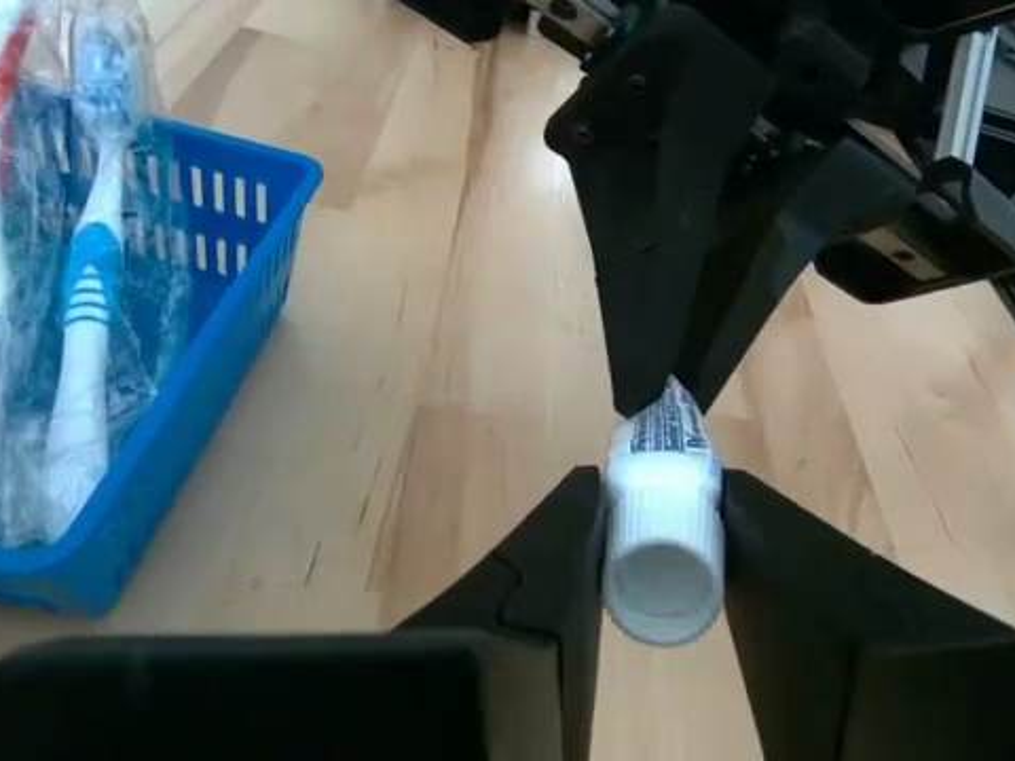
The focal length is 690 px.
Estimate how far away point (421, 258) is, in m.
0.298
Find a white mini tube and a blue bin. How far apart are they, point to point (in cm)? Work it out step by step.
White mini tube: pixel (667, 535), depth: about 8.8 cm
Blue bin: pixel (66, 578), depth: about 13.8 cm
Offset in the image plane: about 11.9 cm
Depth offset = 13.8 - 8.8 = 5.0 cm
Total distance = sqrt(offset in the image plane^2 + depth offset^2) = sqrt(11.9^2 + 5.0^2) = 12.9 cm
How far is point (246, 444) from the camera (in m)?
0.215
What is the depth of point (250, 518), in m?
0.200
